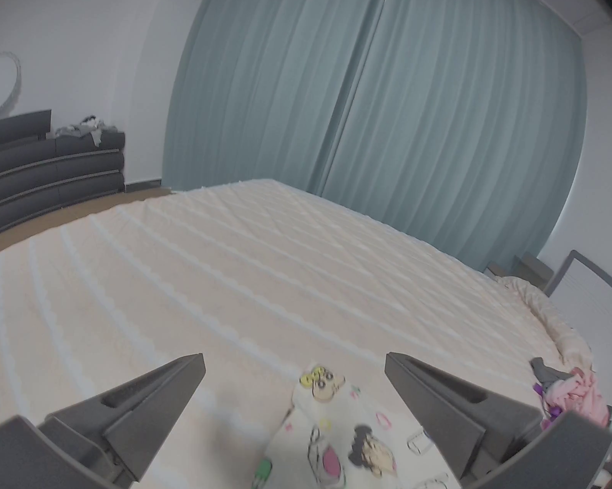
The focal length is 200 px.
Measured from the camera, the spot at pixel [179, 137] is 58.4 inches away.
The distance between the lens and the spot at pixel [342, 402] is 6.8 inches.
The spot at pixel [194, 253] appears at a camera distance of 12.9 inches.
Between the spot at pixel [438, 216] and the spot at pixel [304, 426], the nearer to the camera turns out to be the spot at pixel [304, 426].
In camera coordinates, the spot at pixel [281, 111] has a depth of 46.9 inches.
